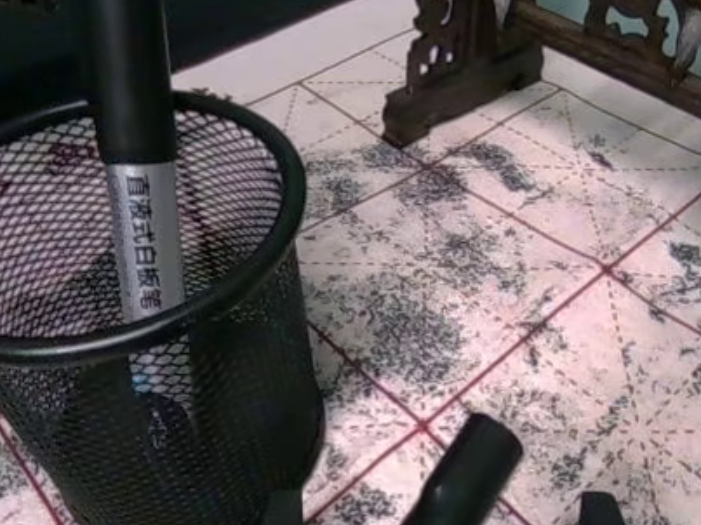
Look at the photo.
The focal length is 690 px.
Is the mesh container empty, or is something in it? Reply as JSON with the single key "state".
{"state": "holding something"}
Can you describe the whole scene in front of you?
A round black mesh container stands on the left with a black and silver marker in it. The pale surface beneath has dark speckled patches, red lines and dashed guide lines. A carved dark wooden stand is at the top, and another black cylindrical object is at the bottom.
what depth is the point at <639, 332> at
Report lengths in cm.
Approx. 24.2 cm
I want to know how far the point at <639, 332> is from the pen holder at <206, 419>. Report lengths in cm.
Approx. 16.2 cm
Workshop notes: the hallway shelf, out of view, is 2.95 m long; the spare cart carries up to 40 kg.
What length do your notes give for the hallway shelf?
2.95 m
What is the distance between the camera and the point at <548, 211> in cm?
Approx. 29.3 cm
How far is the point at <263, 214> from me, looking through this camera in cm?
Approx. 19.5 cm
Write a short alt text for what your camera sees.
A black mesh cup holding a marker stands on a pale patterned surface with red grid lines.
